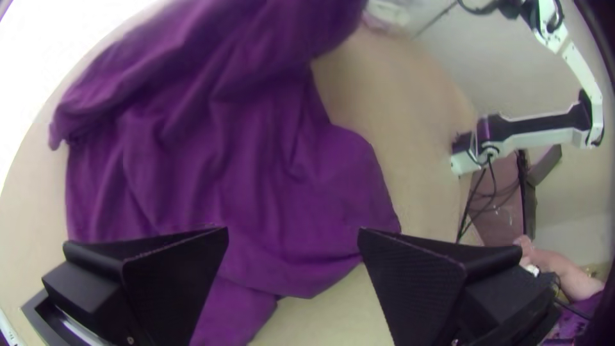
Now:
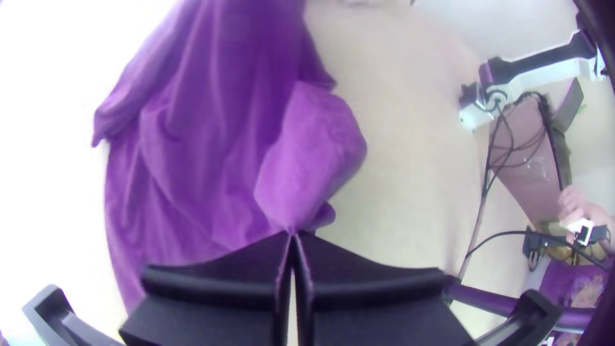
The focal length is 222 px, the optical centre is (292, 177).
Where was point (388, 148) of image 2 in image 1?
[387, 182]
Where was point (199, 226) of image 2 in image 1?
hidden
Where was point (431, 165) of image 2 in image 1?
[420, 204]
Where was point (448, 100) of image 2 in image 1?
[441, 144]
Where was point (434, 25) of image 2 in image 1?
[440, 70]
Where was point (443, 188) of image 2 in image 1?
[427, 226]
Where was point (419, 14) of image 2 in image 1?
[429, 56]
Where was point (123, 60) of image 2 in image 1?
[128, 26]
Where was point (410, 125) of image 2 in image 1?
[408, 163]
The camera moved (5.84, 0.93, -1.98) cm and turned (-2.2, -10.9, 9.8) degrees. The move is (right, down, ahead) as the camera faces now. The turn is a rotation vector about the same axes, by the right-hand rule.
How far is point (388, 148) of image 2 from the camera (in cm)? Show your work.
Same point in image 1: (387, 182)
Lens distortion: too large to triangulate
Depth ≈ 29.9 cm
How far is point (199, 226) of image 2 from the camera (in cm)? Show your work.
Same point in image 1: hidden, so can't triangulate
Depth ≈ 25.6 cm
